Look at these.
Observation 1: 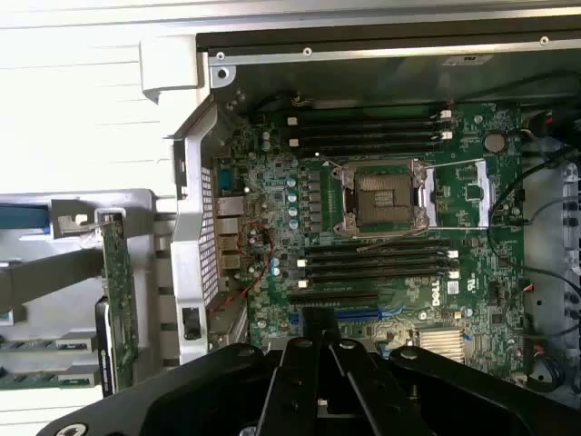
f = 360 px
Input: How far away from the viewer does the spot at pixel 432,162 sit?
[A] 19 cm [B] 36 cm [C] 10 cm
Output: [B] 36 cm
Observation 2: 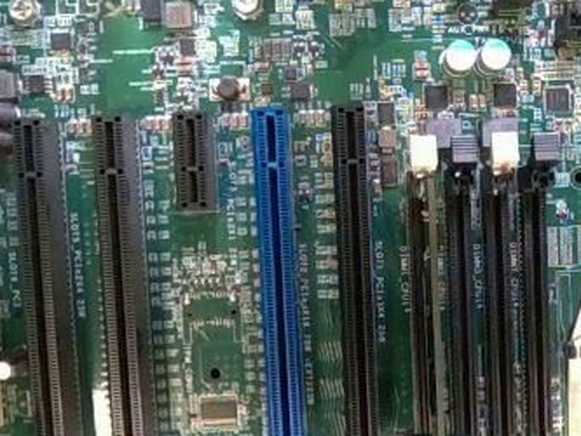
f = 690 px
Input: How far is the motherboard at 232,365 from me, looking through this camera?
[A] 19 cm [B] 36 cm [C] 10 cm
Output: [A] 19 cm
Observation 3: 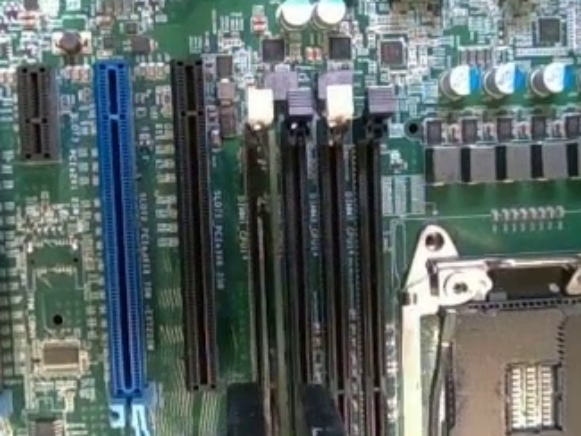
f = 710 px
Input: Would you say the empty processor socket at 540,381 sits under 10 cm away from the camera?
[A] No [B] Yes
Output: [A] No
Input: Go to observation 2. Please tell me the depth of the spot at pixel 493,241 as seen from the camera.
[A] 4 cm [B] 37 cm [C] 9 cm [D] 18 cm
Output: [D] 18 cm
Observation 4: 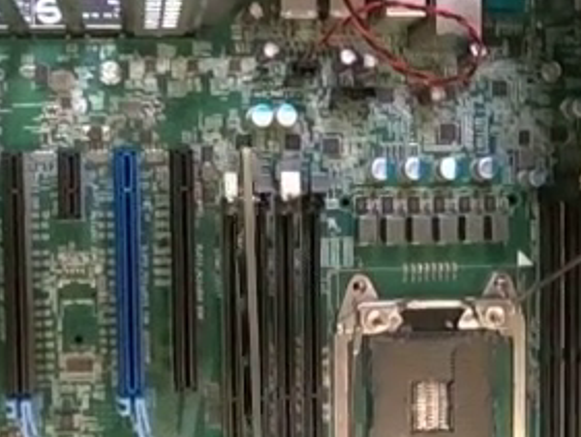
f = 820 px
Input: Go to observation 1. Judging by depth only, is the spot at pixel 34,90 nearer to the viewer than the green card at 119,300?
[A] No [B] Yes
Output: [A] No
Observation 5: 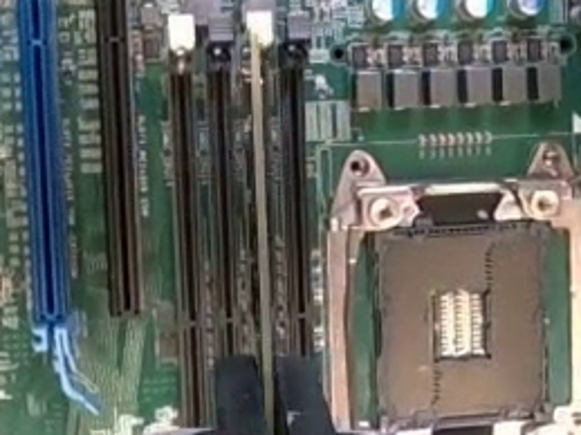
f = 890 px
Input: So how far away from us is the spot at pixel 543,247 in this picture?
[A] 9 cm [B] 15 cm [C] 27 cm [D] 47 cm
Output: [C] 27 cm
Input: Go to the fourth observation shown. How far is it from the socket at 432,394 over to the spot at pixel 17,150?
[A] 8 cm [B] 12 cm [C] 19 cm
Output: [C] 19 cm
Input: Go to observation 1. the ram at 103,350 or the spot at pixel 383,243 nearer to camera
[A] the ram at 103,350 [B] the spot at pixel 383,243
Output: [A] the ram at 103,350
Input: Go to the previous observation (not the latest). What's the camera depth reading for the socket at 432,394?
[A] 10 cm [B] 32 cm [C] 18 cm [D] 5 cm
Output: [B] 32 cm
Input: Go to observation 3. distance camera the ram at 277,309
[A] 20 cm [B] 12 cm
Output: [A] 20 cm
